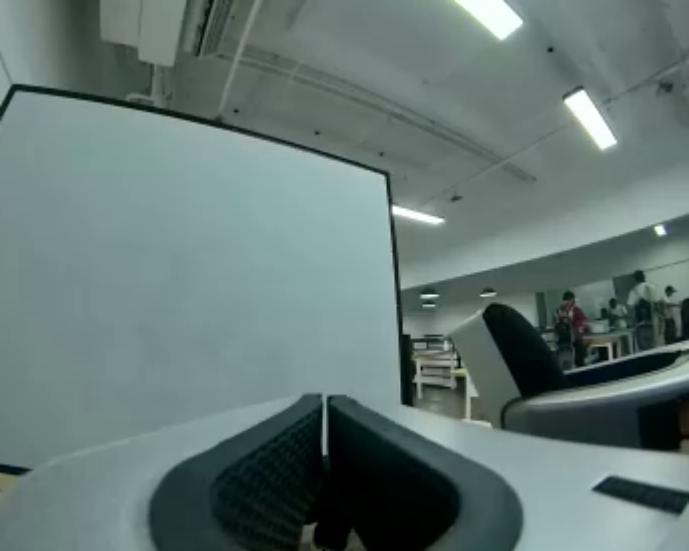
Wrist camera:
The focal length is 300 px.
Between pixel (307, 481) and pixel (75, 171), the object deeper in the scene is pixel (75, 171).
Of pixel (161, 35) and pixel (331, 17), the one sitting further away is pixel (331, 17).
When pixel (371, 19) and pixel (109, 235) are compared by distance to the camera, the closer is pixel (109, 235).
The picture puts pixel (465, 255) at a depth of 17.2 feet.
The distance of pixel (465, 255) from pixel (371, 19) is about 13.7 feet.
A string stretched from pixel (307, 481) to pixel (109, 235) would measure 2.3 feet.
